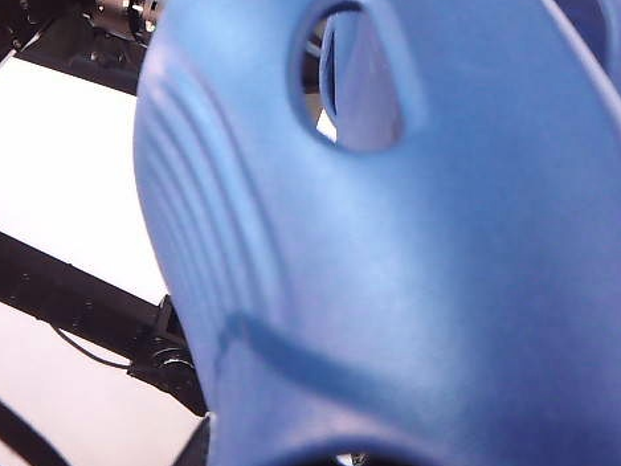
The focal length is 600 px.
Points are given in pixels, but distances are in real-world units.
How far apart, point to point, are the spot at [72, 175] and the spot at [43, 20]?
Answer: 72.8 centimeters
How far apart, point to point, are the spot at [66, 220] and the spot at [127, 305]?
Answer: 61.8 centimeters
How far apart, point to point, are the spot at [94, 297] and the spot at [80, 102]?
Answer: 64.0 centimeters
Out of the spot at [72, 175] and the spot at [94, 297], which is closer in?
Answer: the spot at [94, 297]
What's the depth of the spot at [80, 102] in this frame?
Answer: 105.6 centimeters
distance camera the spot at [127, 305]
Answer: 55.4 centimeters
Is the camera closer to the spot at [43, 20] than to the spot at [66, 220]?
Answer: yes
